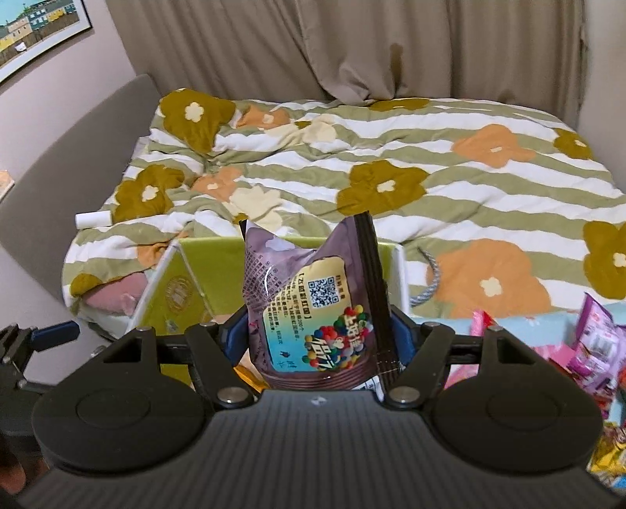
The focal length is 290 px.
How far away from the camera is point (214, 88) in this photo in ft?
4.071

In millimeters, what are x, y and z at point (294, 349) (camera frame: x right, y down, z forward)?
(-9, 42, 111)

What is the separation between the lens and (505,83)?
915mm

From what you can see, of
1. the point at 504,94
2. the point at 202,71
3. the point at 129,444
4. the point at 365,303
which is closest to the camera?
the point at 129,444

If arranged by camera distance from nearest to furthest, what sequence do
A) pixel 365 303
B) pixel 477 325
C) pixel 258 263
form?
pixel 365 303
pixel 258 263
pixel 477 325

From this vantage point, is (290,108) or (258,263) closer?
(258,263)

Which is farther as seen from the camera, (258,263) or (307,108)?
(307,108)

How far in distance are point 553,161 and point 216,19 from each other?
55.38 inches

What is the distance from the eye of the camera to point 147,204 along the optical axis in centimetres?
83.2

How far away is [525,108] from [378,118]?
676 millimetres

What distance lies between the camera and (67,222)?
31.26 inches

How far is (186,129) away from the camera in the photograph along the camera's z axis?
0.946m

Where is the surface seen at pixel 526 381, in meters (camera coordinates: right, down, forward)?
(0.051, 0.034, 0.051)

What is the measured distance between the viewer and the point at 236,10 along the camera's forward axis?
90.4 centimetres

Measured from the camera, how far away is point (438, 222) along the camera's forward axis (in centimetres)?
61.7

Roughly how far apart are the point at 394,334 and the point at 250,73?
1396mm

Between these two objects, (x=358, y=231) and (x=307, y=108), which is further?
(x=307, y=108)

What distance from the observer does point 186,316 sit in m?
0.315

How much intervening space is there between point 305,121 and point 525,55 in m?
0.982

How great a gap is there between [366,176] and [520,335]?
0.602 m

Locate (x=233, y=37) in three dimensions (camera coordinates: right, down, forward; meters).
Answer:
(-0.371, -0.907, 1.018)

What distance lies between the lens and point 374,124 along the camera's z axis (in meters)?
0.928

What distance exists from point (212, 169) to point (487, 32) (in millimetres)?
1226
